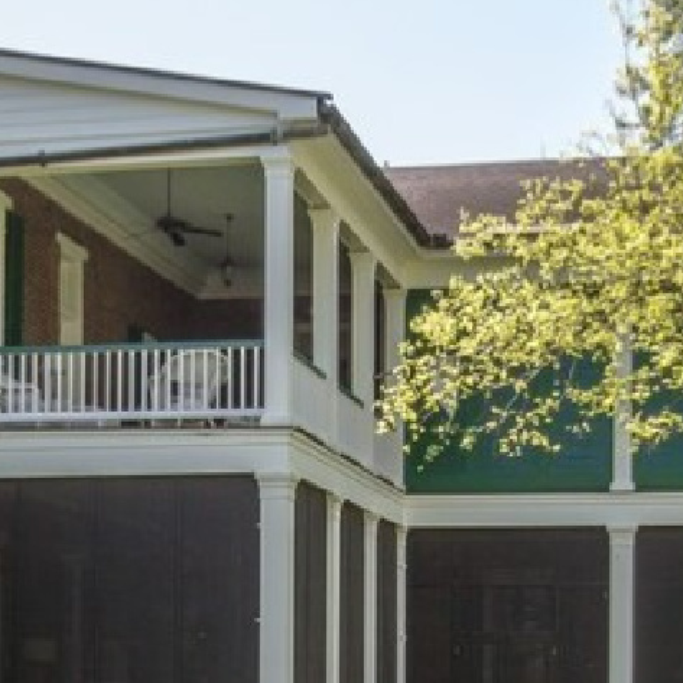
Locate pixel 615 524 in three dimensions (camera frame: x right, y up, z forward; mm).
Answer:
(2854, -1912, 20472)

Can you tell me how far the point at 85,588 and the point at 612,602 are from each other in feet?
22.1

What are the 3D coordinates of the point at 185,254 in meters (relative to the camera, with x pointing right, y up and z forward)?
(-1.80, 1.00, 22.64)

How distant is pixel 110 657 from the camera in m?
15.7

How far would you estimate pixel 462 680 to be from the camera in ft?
68.5

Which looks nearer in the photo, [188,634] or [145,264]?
[188,634]

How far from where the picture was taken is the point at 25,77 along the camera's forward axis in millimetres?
16156

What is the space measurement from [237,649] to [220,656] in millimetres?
159

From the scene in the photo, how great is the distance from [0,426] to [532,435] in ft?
14.6

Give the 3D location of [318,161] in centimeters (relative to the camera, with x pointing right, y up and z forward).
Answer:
(-20, 151, 1659)

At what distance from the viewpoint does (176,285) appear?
2310cm

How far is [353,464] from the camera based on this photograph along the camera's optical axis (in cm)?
1798

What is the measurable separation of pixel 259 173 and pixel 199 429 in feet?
11.9

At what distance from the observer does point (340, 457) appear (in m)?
17.3

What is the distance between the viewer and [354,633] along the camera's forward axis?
18.5 metres

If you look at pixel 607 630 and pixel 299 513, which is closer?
pixel 299 513

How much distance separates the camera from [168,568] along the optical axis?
51.4ft

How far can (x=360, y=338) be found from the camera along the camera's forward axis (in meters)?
19.6

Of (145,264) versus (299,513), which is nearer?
(299,513)

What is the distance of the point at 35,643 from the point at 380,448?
18.4ft

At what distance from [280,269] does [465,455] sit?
6144mm
